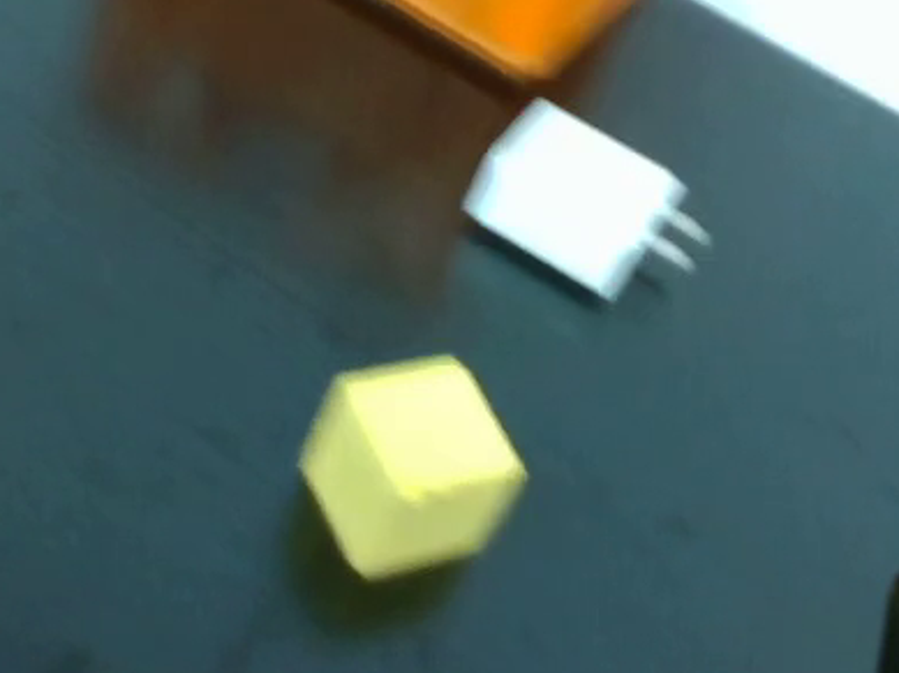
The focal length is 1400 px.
the yellow cube width across (inches): 1.9
distance camera to the yellow cube (inches): 12.8
